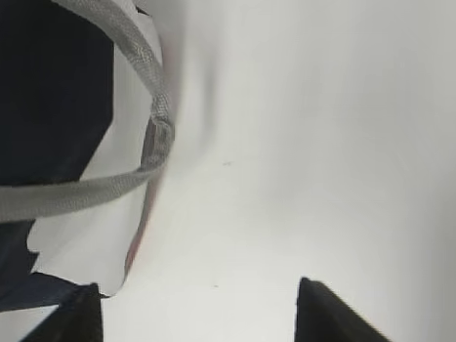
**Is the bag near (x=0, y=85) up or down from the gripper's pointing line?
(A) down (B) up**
(B) up

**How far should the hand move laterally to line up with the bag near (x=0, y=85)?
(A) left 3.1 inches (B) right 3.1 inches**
(A) left 3.1 inches

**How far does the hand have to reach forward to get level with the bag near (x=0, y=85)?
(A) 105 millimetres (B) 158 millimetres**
(A) 105 millimetres

